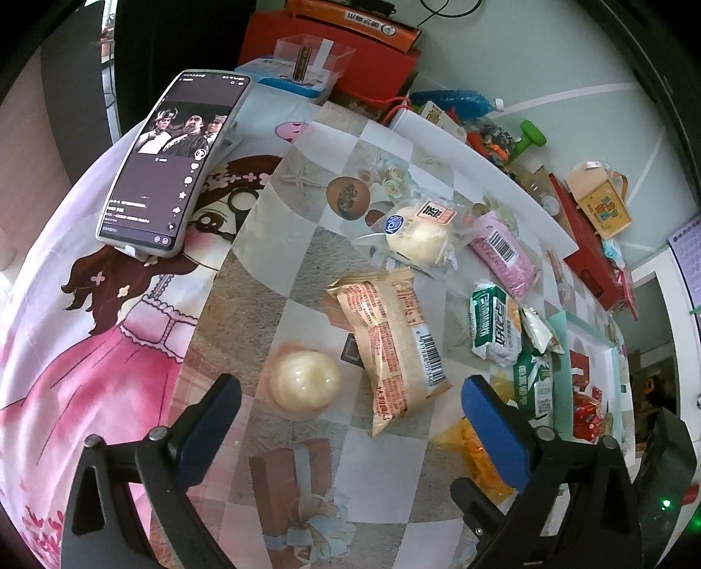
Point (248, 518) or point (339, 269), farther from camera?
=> Point (339, 269)
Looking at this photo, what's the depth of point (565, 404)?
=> 22.2 cm
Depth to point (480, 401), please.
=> 9.0 cm
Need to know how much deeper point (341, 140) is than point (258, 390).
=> 10.4 cm
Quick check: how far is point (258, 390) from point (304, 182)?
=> 16.6 cm
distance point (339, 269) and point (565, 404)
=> 29.8 cm
